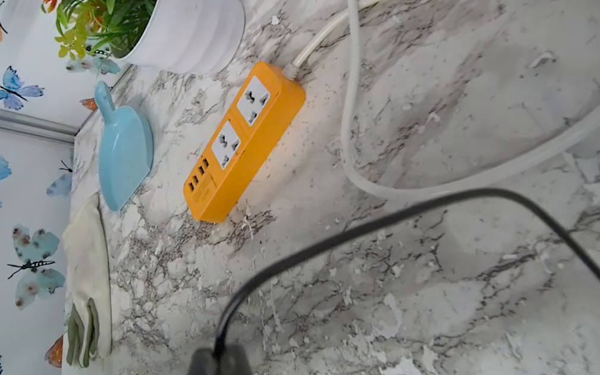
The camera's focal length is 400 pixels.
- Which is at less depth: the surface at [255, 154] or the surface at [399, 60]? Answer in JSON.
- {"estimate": "surface at [399, 60]"}
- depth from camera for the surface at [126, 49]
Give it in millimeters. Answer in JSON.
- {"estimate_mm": 364}
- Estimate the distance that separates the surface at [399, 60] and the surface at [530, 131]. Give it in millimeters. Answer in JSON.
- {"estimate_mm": 94}
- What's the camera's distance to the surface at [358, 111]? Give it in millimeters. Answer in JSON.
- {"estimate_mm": 322}
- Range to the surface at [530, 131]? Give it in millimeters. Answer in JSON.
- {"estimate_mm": 250}
